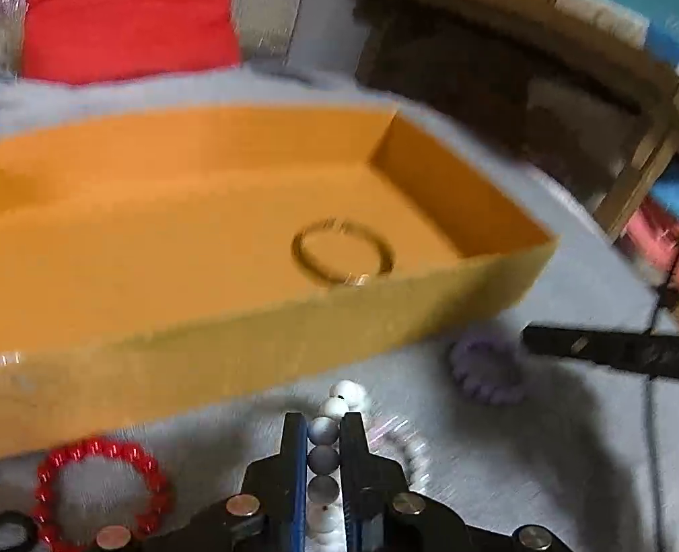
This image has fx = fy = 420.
Of the open orange box at <156, 388> and the red cushion at <129, 5>, the shallower in depth is the open orange box.
In terms of distance to the camera, between the point at <208, 14> and the point at <53, 517> the larger belongs to the point at <208, 14>.
In camera coordinates, the point at <620, 83> has a depth of 40 cm.
